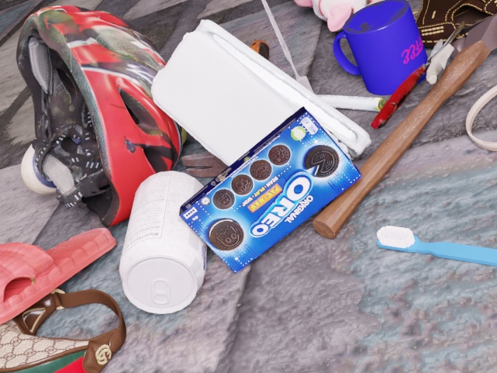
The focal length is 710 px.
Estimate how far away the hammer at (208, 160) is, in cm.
93.4
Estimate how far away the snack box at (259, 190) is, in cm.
64.5
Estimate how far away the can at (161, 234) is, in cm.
68.7
